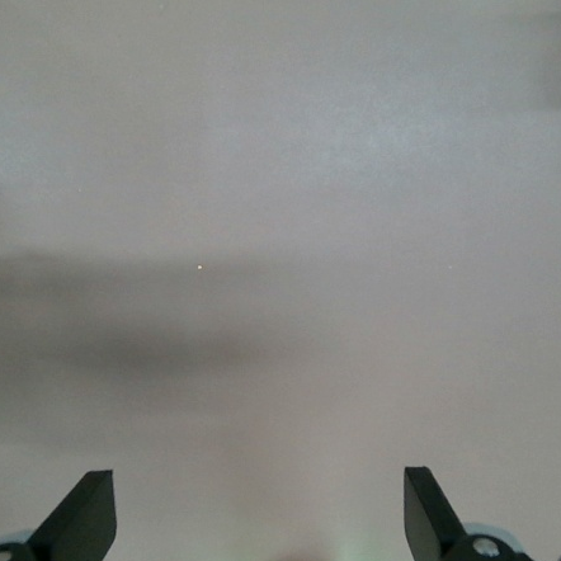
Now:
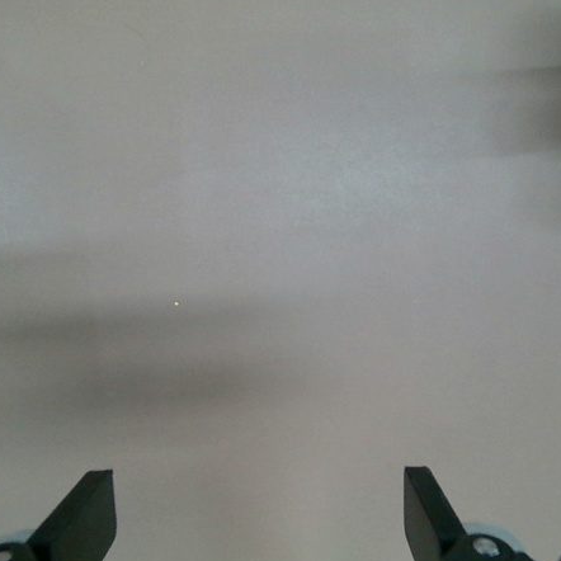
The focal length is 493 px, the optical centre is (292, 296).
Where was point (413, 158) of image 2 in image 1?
[453, 112]
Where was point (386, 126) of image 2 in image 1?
[425, 76]
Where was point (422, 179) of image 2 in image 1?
[462, 135]
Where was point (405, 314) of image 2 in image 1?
[438, 280]
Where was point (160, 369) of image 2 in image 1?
[183, 334]
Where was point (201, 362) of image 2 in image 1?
[225, 327]
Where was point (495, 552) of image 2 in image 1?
on the gripper
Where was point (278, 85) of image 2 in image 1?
[309, 30]
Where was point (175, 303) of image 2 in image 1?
[198, 267]
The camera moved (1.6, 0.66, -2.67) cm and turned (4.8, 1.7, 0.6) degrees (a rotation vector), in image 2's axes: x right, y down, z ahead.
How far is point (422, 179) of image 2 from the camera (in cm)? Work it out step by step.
Match in image 1: (462, 135)
Lens distortion: small
Corrected for the turn = (462, 135) rotated by (-4.8, -1.7, -0.6) degrees = (441, 179)
Disparity in x = 441 - 422 = 19 px
Pixels from centre = 441 - 292 = 149 px
Depth = (focal length * move right - pixels from centre * move ahead) / disparity = (493 * 1.6 - 149 * (-2.67)) / 19 = (788.8 - (-397.83)) / 19 = 1186.63 / 19 = 62.5 cm
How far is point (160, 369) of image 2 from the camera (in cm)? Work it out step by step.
Match in image 1: (183, 334)
Lens distortion: small
Corrected for the turn = (183, 334) rotated by (-4.8, -1.7, -0.6) degrees = (167, 378)
Disparity in y = 378 - 369 = 9 px, too small to triangulate
Depth ~ 65.0 cm
